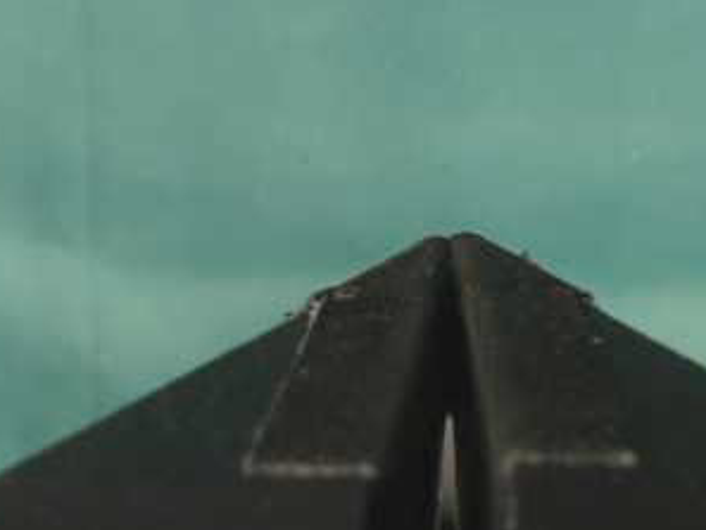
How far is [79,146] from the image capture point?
355 millimetres

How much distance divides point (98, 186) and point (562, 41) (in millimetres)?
111

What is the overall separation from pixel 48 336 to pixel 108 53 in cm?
7.0

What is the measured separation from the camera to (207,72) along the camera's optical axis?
0.348 m

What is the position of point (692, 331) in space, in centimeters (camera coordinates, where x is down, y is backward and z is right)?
(1.6, -36.1, 8.0)

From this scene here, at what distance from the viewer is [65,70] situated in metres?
0.350

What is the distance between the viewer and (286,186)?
356mm

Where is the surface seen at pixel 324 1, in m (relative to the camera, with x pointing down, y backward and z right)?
(-0.058, -0.342, -0.006)

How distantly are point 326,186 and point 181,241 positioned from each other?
0.119ft

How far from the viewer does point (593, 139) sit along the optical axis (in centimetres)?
34.8

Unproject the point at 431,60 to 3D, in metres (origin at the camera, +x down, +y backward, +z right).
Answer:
(-0.046, -0.345, 0.018)

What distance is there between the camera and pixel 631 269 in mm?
357

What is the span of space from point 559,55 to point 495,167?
0.029 m

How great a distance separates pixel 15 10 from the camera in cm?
34.7

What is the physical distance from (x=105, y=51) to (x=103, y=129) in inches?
0.71

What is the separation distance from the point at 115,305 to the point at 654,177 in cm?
12.9

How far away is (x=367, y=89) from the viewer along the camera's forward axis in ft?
1.140

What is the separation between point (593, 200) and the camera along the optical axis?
1.156ft
